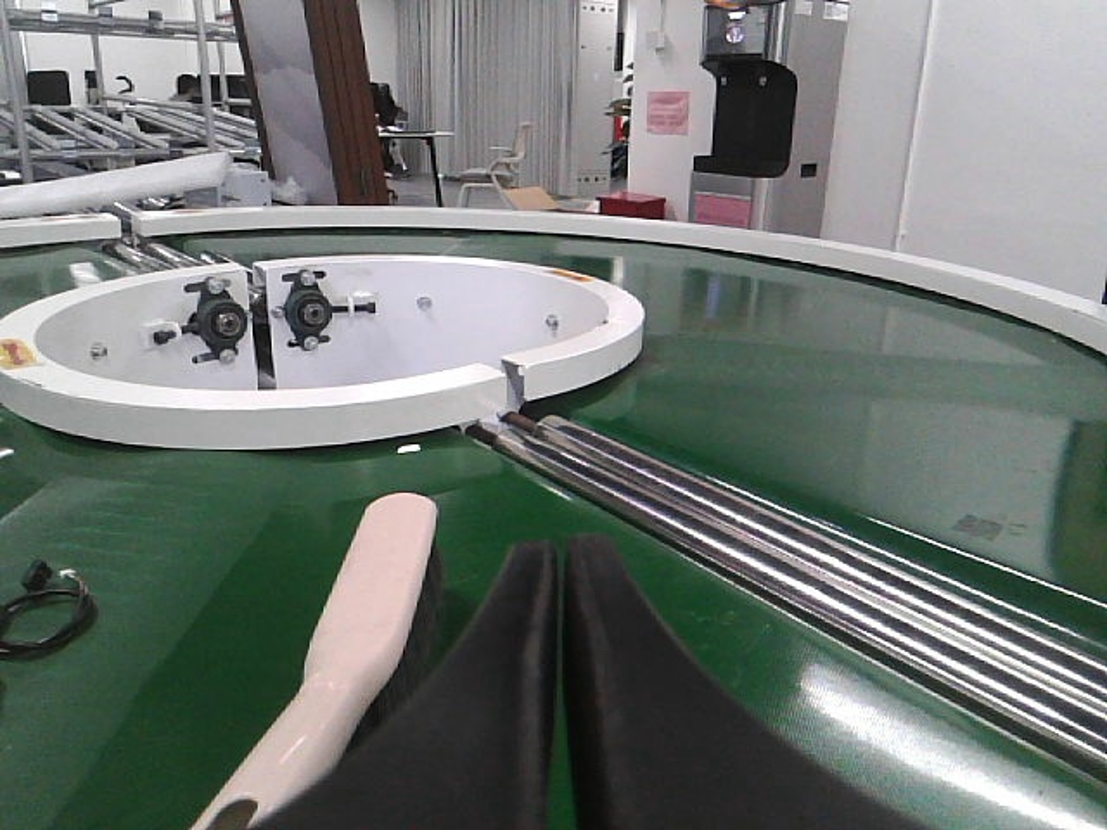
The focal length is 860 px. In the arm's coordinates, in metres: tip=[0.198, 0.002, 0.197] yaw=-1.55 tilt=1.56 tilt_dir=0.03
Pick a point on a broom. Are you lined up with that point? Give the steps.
Broom: at (362, 614)
Where the gripper would land if it went straight down: below the picture
Offset right in the picture ≈ -0.070 m
Offset up in the picture ≈ 0.184 m
Picture right, in the arm's axes = (cos(yaw), sin(yaw)) = (cos(-1.55), sin(-1.55)) = (0.021, -1.000)
Picture up, in the arm's axes = (-sin(yaw), cos(yaw)) = (1.000, 0.021)
Move = offset right × picture right + offset up × picture up = -0.070 × (0.021, -1.000) + 0.184 × (1.000, 0.021) = (0.183, 0.074) m
Goal = tip + move = (0.198, 0.002) + (0.183, 0.074) = (0.381, 0.076) m
Distance to move = √(0.183² + 0.074²) = 0.197 m
Lined up (within 0.02 m)? 0.197 ≥ 0.02, so no
